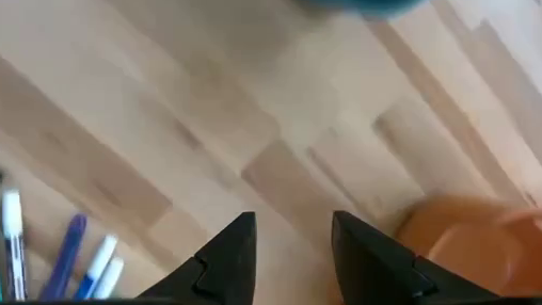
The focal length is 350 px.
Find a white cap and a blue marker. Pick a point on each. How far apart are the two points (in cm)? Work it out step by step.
White cap: pixel (13, 222), depth ~ 21.4 cm
Blue marker: pixel (89, 283), depth ~ 23.5 cm
Difference across the image ~ 5.8 cm
Depth difference = 23.5 - 21.4 = 2.1 cm
Distance = sqrt(difference across the image**2 + depth difference**2) = sqrt(5.8**2 + 2.1**2) = 6.2 cm
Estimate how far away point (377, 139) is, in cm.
25.7
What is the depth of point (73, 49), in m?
0.204
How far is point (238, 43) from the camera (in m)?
0.222
